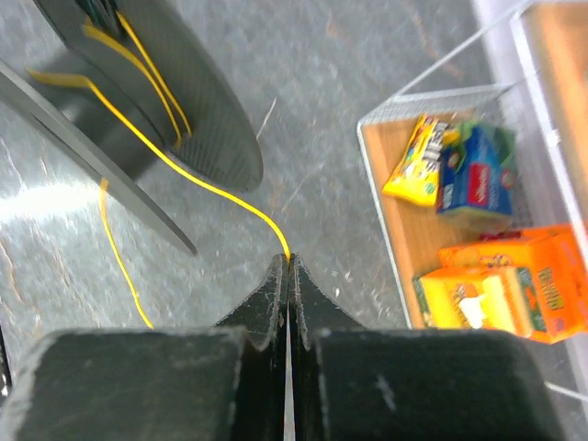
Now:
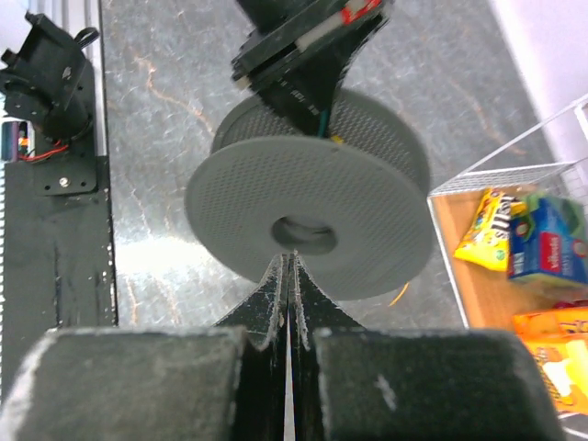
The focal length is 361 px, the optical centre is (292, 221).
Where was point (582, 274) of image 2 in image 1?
[507, 205]
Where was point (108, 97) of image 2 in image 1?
out of view
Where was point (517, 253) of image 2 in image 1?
[447, 185]
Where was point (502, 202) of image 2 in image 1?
[435, 131]
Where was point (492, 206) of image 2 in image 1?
[425, 135]
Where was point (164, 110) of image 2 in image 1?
[23, 16]
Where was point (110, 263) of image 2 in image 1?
out of view
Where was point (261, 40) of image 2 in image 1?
moved
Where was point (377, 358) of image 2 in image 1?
on the gripper
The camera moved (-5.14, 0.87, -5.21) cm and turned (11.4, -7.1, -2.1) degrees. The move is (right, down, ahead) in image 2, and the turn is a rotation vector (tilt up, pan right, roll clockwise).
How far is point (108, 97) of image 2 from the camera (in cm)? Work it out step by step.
Same point in image 1: out of view, so can't triangulate
Depth by eye ~ 49.3 cm
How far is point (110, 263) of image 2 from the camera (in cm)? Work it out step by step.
Same point in image 1: out of view, so can't triangulate
Depth by eye ~ 43.0 cm
